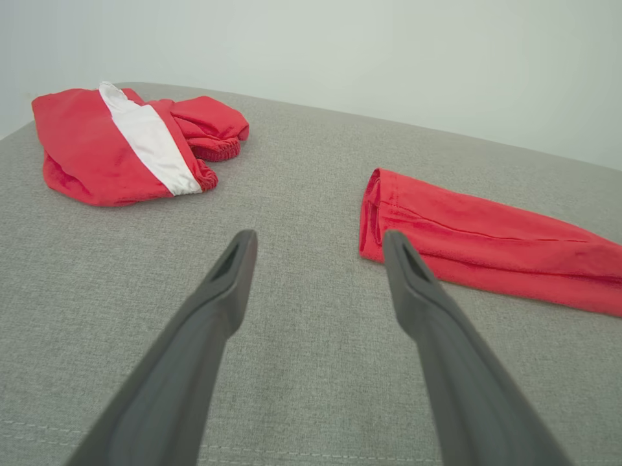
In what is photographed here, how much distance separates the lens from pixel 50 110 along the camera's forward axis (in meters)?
0.341

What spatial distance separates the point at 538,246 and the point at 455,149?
21.8cm

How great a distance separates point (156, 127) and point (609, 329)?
43.7 centimetres

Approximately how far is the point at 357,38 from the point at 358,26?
1.9 cm

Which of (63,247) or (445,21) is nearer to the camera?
(63,247)

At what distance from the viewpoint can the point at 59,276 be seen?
21.8 centimetres

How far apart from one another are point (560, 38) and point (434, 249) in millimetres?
593

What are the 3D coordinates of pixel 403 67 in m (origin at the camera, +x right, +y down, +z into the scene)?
(0.179, -0.323, 0.603)

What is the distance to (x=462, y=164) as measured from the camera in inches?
16.53

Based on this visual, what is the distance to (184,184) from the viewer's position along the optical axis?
266mm

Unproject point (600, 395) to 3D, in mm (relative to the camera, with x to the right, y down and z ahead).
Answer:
(222, 124, 235)

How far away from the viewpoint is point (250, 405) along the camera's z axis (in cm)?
19.8

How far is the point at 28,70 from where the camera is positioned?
62.6 centimetres

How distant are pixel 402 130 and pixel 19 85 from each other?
2.668 feet

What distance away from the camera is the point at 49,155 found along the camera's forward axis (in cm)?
28.0

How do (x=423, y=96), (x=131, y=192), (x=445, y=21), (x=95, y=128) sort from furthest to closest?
(x=423, y=96)
(x=445, y=21)
(x=95, y=128)
(x=131, y=192)

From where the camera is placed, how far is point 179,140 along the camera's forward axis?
0.908ft

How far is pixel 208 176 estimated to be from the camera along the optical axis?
0.275 meters

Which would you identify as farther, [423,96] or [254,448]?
[423,96]

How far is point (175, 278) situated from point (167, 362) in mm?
181

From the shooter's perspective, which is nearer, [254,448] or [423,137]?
[254,448]

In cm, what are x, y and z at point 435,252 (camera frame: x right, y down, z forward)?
(10.3, 1.6, 26.4)

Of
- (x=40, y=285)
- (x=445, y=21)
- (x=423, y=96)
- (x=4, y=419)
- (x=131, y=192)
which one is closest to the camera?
(x=4, y=419)
